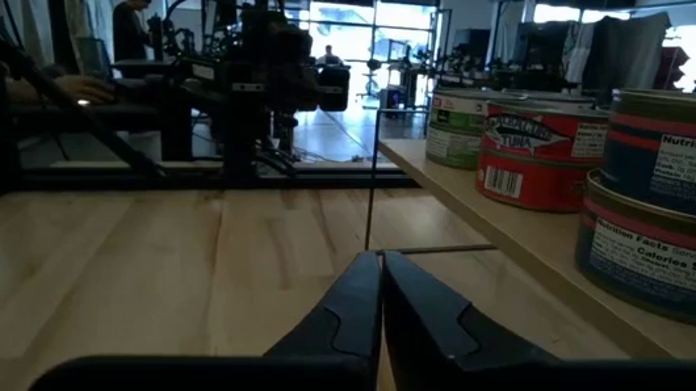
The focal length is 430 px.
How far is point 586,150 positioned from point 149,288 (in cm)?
40.9

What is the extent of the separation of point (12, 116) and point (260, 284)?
1.737 feet

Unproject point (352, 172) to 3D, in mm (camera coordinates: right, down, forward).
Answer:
(9, -45, 842)

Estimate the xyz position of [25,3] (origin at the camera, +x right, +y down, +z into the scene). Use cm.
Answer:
(-255.6, -152.5, 328.5)

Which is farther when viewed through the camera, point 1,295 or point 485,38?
point 485,38

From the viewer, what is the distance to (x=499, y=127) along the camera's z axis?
0.976 ft

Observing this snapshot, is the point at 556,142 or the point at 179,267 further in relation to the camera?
the point at 179,267

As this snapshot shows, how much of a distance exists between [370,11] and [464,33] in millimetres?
1094

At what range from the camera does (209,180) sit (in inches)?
29.04

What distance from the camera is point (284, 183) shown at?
774mm

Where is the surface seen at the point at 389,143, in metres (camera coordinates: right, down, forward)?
(0.045, -0.057, 0.470)

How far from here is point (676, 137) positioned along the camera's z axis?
0.160 metres

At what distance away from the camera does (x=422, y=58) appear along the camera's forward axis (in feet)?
15.855

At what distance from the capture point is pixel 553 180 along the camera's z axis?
280 mm

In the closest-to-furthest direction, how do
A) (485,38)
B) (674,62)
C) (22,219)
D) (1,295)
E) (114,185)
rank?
(1,295) < (22,219) < (114,185) < (674,62) < (485,38)

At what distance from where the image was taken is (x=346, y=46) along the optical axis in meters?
4.893

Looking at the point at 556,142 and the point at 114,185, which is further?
the point at 114,185

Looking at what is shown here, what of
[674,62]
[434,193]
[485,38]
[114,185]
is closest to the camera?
[434,193]

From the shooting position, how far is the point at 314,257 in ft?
1.698

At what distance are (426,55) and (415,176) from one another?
4.809m

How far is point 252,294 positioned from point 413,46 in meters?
4.916

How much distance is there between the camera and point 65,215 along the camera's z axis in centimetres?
59.4

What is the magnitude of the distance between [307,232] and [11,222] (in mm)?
401
